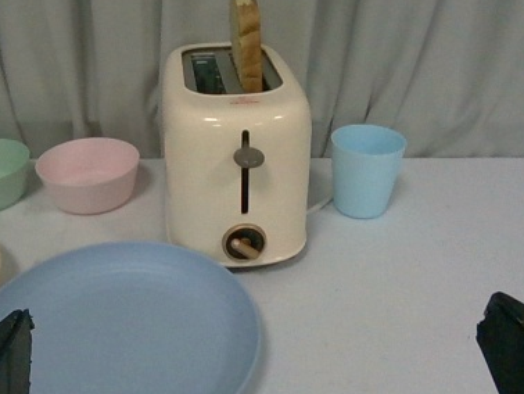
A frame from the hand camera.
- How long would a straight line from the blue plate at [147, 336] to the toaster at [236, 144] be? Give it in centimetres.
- 17 centimetres
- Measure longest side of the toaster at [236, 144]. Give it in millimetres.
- 179 millimetres
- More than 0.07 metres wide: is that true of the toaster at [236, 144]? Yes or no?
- Yes
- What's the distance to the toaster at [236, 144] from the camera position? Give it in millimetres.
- 447 millimetres
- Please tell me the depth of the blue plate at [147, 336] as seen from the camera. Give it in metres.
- 0.44 metres
